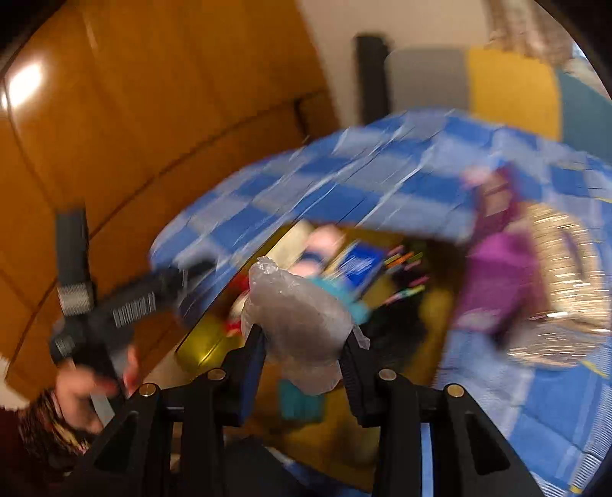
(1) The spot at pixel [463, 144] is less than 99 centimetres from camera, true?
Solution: yes
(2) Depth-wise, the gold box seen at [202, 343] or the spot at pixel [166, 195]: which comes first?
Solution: the gold box seen at [202, 343]
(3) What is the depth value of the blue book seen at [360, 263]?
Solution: roughly 28.9 centimetres
